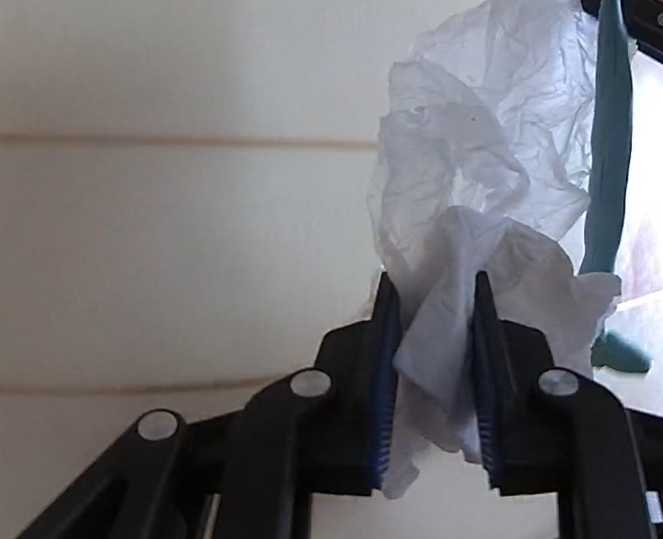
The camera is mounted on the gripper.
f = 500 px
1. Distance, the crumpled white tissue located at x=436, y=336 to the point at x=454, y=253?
Around 1.9 cm.
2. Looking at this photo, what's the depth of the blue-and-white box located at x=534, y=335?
I'd need a view that shows the blue-and-white box, and this one doesn't.
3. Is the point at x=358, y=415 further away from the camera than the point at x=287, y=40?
no
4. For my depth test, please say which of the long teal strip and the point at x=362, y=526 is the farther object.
Farther: the point at x=362, y=526
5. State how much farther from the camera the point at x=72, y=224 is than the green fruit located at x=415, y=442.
This image doesn't seem to have a green fruit in it.
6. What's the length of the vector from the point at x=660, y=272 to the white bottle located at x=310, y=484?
I can't answer that: there isn't a white bottle in the photo.
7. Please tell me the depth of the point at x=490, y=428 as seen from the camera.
7.2 cm.
